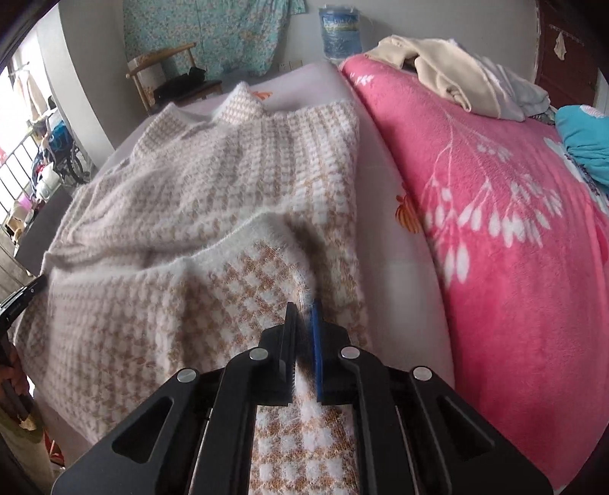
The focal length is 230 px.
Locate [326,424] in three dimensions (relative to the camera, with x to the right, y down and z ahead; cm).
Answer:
(1.1, 7.8, 8.4)

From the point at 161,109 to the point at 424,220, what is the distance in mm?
1199

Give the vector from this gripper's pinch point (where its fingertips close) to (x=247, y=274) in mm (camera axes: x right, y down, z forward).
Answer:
(-34, -23, 7)

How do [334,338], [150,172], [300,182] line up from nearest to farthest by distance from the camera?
[334,338]
[300,182]
[150,172]

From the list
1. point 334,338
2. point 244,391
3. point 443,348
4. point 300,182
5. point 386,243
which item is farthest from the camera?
point 300,182

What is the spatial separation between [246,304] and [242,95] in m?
0.314

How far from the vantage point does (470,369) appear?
0.105 m

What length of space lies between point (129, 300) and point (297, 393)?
13.4 cm

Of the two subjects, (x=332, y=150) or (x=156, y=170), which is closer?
(x=332, y=150)

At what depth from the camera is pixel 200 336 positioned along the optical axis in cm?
12.9

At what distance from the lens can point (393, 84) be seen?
0.274 metres

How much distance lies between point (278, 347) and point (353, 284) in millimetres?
60

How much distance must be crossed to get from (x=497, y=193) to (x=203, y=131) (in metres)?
0.372

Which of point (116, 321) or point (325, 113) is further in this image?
point (325, 113)

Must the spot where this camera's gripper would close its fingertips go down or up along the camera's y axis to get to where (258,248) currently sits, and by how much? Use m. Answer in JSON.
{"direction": "up", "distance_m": 0.039}

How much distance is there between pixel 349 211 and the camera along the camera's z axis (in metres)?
0.149

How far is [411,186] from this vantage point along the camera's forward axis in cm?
19.6

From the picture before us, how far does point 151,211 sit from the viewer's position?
18.5cm

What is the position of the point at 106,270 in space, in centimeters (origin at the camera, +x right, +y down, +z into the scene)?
(-19.5, 1.8, 17.1)

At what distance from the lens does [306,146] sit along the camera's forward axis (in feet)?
0.676

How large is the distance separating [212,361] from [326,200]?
0.125m

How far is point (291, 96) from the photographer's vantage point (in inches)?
13.86

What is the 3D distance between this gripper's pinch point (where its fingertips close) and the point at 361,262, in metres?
0.048

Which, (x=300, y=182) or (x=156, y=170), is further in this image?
(x=156, y=170)

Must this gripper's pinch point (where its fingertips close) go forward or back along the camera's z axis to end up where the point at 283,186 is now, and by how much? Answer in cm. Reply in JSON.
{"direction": "forward", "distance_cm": 5.3}

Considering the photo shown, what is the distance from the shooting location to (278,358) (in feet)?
0.257

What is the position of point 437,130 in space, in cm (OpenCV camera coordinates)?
(14.6, -13.1, 19.8)
